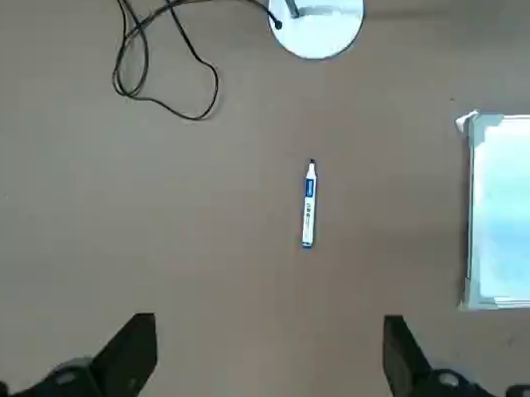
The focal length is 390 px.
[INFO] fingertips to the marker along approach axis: 44.7 cm
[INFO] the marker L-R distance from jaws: right: 3.1 cm
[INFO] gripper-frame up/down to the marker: up: 1.9 cm
